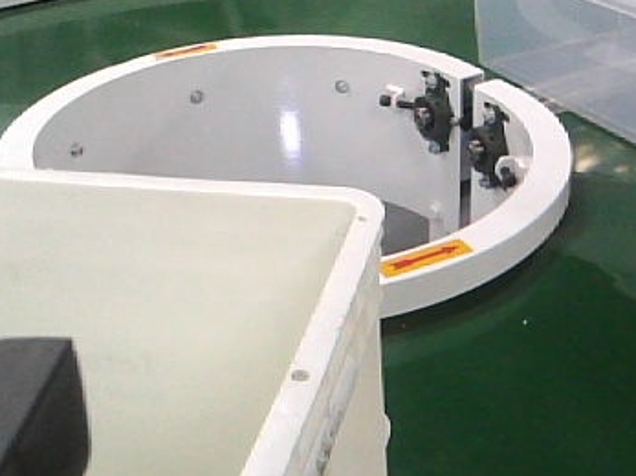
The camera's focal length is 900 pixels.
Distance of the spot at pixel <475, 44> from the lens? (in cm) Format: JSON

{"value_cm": 131.0}

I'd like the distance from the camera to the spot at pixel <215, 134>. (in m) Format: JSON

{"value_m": 1.255}

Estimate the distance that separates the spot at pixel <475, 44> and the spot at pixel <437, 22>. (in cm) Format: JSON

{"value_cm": 11.7}

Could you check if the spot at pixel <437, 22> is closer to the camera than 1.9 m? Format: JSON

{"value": true}

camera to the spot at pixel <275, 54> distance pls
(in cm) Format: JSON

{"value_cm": 124.1}

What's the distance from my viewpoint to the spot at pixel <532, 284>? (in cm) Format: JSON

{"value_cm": 77.0}

